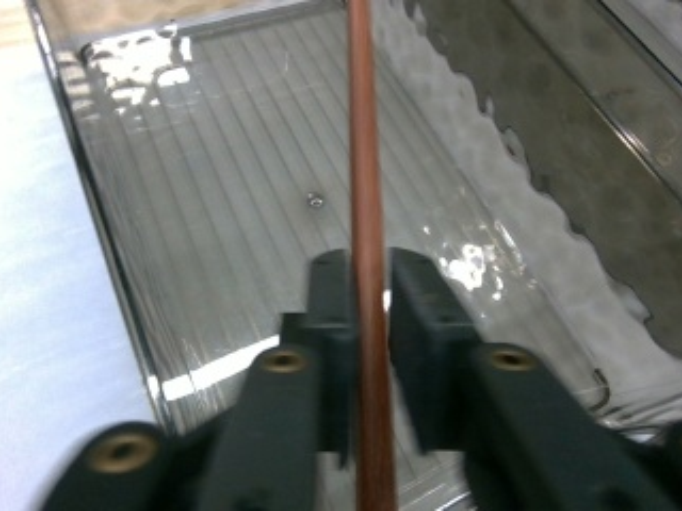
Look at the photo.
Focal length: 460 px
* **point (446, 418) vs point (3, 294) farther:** point (3, 294)
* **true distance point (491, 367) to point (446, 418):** 0.5 inches
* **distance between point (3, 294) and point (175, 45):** 5.8 inches
